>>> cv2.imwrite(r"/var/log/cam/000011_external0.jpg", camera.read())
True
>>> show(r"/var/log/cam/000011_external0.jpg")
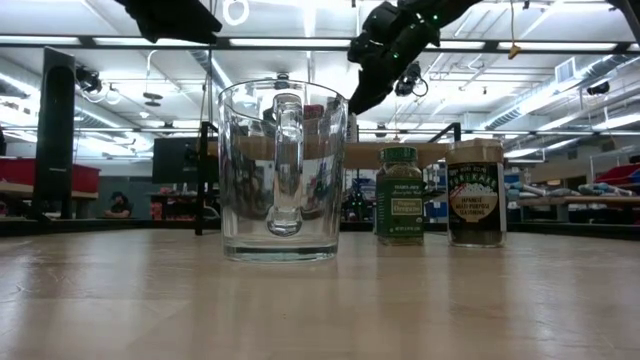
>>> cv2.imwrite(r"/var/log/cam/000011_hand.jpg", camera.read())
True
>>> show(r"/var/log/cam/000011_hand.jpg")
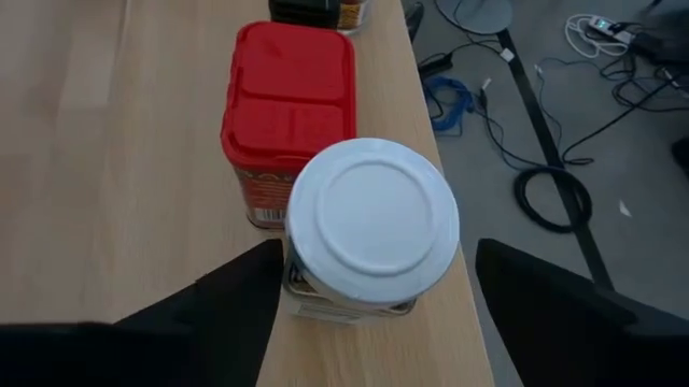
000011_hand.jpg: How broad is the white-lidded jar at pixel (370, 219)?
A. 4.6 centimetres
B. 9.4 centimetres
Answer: A.
